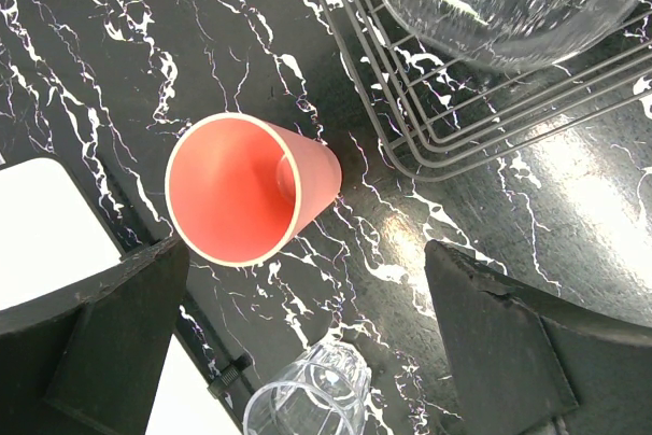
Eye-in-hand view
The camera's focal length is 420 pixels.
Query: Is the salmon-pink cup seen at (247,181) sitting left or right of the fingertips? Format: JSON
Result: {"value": "left"}
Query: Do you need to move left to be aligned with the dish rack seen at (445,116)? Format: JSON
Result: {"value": false}
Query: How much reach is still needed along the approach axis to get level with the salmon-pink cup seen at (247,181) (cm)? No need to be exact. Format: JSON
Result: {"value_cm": 14}
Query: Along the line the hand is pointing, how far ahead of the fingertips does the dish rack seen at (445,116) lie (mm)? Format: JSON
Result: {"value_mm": 165}
